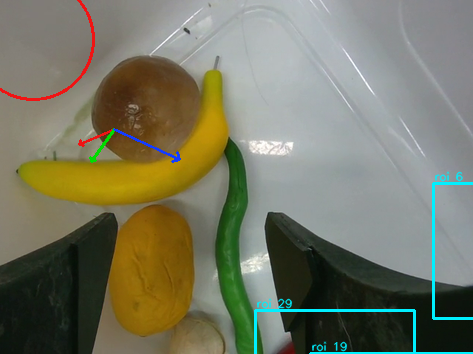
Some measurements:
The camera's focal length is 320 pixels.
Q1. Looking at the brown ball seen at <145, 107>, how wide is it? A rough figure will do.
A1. 0.07 m.

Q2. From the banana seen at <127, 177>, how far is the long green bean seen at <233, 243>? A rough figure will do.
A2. 0.09 m.

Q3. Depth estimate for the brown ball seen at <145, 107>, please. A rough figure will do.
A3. 0.20 m.

